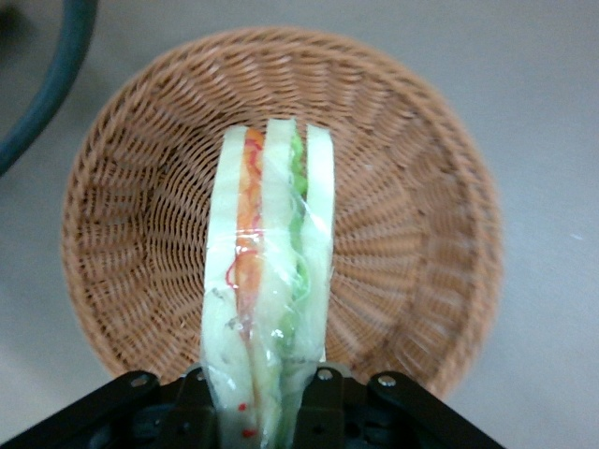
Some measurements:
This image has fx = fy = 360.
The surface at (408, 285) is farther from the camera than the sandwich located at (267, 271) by 159mm.
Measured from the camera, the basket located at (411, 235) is 264mm away.
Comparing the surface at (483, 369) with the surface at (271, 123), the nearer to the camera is the surface at (271, 123).
